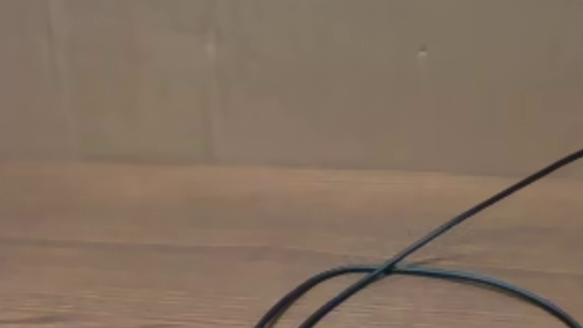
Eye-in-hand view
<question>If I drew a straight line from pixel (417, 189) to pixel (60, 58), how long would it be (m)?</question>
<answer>0.354</answer>
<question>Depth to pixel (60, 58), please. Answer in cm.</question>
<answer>64.5</answer>
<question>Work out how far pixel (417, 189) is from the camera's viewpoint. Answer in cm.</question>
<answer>59.1</answer>
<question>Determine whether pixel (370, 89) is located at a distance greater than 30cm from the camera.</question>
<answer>Yes</answer>
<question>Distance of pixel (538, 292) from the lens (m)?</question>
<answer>0.439</answer>
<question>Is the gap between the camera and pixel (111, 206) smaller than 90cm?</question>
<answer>Yes</answer>
